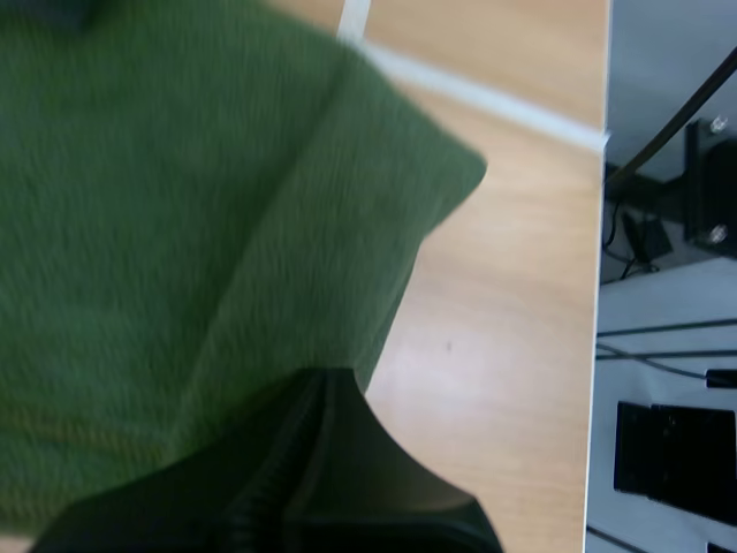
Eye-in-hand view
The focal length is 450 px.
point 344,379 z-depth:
116 millimeters
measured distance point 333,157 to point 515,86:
126 millimeters
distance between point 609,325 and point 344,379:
747 millimeters
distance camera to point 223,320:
139 millimeters
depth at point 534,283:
208 millimeters
